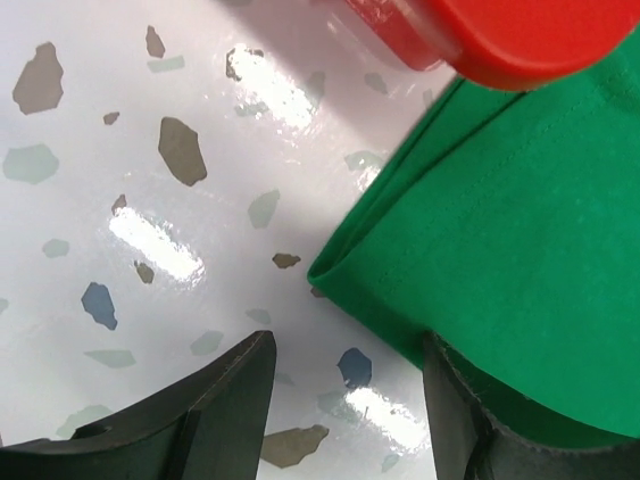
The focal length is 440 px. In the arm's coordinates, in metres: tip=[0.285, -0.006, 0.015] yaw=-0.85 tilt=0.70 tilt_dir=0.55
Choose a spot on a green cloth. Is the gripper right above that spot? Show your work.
Green cloth: pixel (543, 226)
Where the gripper would land: (344, 336)
Error right in the picture ≈ 0.071 m
Error up in the picture ≈ 0.038 m
Picture right, in the arm's axes = (cos(yaw), sin(yaw)) = (cos(-0.85), sin(-0.85)) = (0.660, -0.751)
Picture up, in the arm's axes = (-sin(yaw), cos(yaw)) = (0.751, 0.660)
Move = error right × picture right + error up × picture up = 0.071 × (0.660, -0.751) + 0.038 × (0.751, 0.660) = (0.075, -0.028) m
Goal = tip + move = (0.285, -0.006) + (0.075, -0.028) = (0.360, -0.034) m
Length of the move = √(0.075² + (-0.028)²) = 0.080 m
Lined up (within 0.02 m)? 0.080 ≥ 0.02, so no
